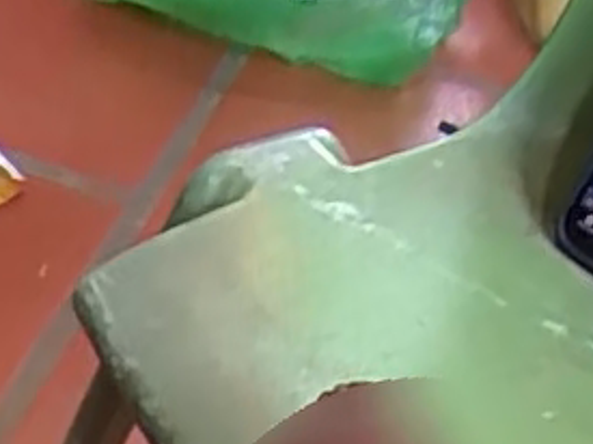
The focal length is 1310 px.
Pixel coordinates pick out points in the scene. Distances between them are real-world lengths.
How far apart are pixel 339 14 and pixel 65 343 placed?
344 mm

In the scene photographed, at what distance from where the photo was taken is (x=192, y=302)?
44.3 centimetres

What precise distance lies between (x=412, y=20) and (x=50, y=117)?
0.297 meters

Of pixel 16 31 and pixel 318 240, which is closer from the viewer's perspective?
pixel 318 240

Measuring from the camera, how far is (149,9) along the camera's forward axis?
1.011m

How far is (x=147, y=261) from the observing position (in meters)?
0.457

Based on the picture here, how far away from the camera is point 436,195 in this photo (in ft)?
1.724

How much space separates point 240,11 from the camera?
39.22 inches

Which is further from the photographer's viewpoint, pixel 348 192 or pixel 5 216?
pixel 5 216

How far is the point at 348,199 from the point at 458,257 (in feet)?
0.153

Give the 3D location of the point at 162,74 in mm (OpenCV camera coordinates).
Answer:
(-107, -118, 1034)

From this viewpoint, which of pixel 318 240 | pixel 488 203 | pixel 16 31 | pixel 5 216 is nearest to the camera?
pixel 318 240

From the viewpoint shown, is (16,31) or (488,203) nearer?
(488,203)

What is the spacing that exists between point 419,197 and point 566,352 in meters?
0.083

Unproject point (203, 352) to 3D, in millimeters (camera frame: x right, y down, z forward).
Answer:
(-30, 42, 427)

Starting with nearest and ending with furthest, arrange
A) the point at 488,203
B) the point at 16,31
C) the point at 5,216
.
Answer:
the point at 488,203, the point at 5,216, the point at 16,31

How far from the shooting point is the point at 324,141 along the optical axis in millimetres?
522

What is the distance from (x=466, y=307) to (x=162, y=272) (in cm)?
11.3

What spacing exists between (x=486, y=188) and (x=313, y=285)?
10.9cm

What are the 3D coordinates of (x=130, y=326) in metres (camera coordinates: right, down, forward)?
(-0.055, 0.035, 0.433)

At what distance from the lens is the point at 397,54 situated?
990 millimetres

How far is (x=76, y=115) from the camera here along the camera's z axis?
1033 mm

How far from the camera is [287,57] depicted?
0.997m
